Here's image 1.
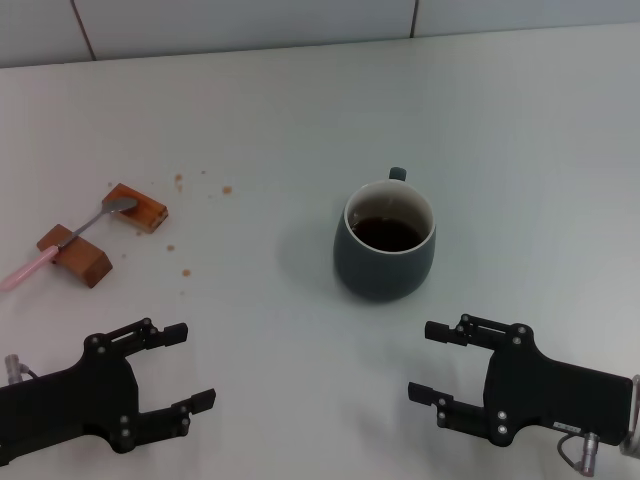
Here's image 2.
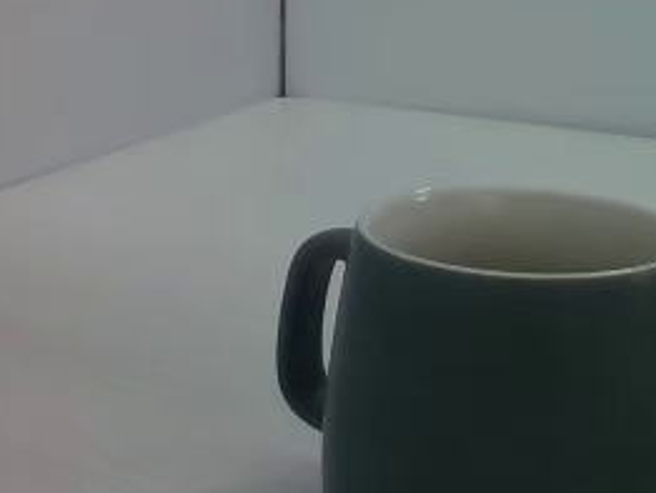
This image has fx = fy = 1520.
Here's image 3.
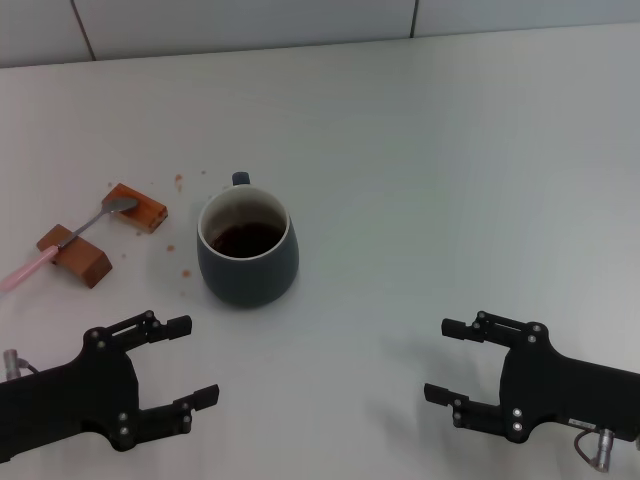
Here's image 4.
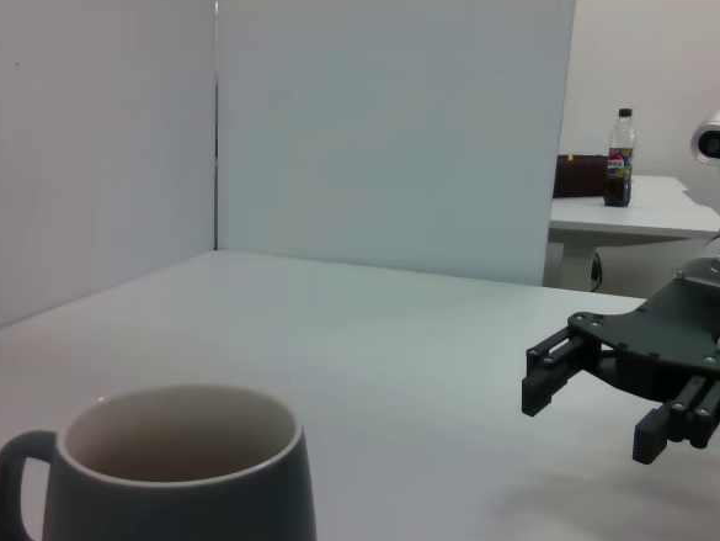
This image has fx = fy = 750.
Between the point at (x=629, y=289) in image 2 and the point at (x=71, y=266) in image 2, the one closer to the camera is the point at (x=629, y=289) in image 2.
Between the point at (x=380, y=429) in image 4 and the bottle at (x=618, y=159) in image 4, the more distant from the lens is the bottle at (x=618, y=159) in image 4.
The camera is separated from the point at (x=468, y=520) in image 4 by 14.2 inches.
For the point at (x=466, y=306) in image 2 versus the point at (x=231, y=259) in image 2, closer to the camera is the point at (x=466, y=306) in image 2.
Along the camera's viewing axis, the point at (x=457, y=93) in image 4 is 31.1 inches out.
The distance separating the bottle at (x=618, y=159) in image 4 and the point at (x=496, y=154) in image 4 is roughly 43.1 inches.
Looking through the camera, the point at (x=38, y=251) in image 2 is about 24.8 inches away.
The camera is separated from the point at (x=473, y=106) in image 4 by 31.0 inches.
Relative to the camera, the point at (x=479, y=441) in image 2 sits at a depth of 13.3 inches.
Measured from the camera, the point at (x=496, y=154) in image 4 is 31.3 inches away.
